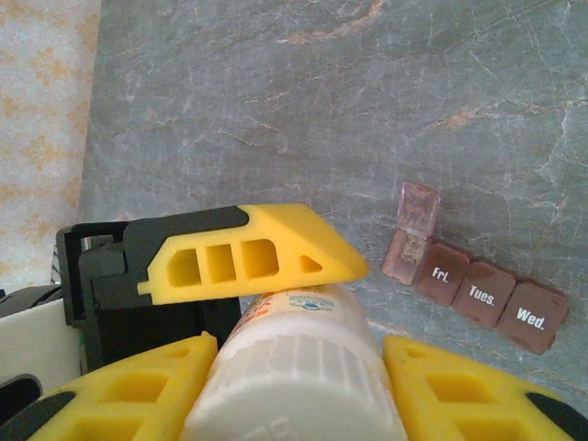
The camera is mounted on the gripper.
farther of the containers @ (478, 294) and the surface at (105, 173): surface at (105, 173)
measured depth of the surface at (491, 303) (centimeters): 22.8
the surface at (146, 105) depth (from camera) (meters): 0.473
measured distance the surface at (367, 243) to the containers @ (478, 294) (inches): 3.7
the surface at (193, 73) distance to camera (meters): 0.414
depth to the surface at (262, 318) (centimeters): 8.0
